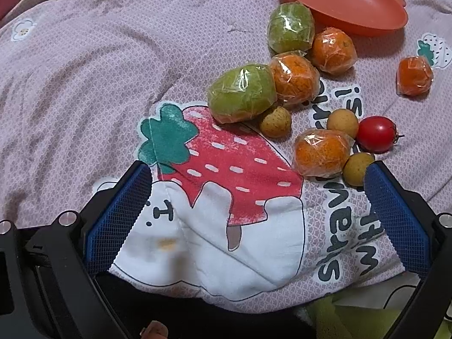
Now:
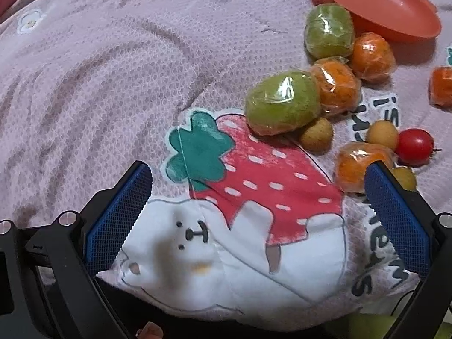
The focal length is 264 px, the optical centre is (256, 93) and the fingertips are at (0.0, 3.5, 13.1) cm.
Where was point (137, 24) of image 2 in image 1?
[116, 29]
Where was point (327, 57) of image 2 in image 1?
[287, 52]
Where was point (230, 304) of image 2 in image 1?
[194, 280]
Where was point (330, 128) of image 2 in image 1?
[288, 116]
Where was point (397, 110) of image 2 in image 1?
[360, 100]
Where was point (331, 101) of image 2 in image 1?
[288, 91]
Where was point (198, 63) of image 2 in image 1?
[167, 60]
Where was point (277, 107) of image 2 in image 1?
[233, 95]
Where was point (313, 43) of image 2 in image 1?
[274, 39]
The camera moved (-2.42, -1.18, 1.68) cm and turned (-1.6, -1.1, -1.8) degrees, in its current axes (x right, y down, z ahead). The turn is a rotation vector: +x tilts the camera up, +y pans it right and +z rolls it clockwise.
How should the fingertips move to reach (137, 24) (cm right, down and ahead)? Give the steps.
Same point in image 1: (116, 29)
Lens distortion: too large to triangulate
Depth ≈ 19.4 cm
Right of the camera ≈ -9.7 cm
Down from the camera ≈ -5.6 cm
Offset = (right, down, depth) - fingertips = (-9.7, -5.6, 19.4) - (0.0, 3.5, 13.1) = (-9.7, -9.1, 6.3) cm
Would closing now pinch that exact spot? no
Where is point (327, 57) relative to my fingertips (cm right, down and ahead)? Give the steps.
Same point in image 1: (287, 52)
Lens distortion: too large to triangulate
Depth ≈ 20.4 cm
Right of the camera ≈ 5.6 cm
Down from the camera ≈ -2.9 cm
Offset = (right, down, depth) - fingertips = (5.6, -2.9, 20.4) - (0.0, 3.5, 13.1) = (5.6, -6.4, 7.3) cm
Would closing now pinch that exact spot? no
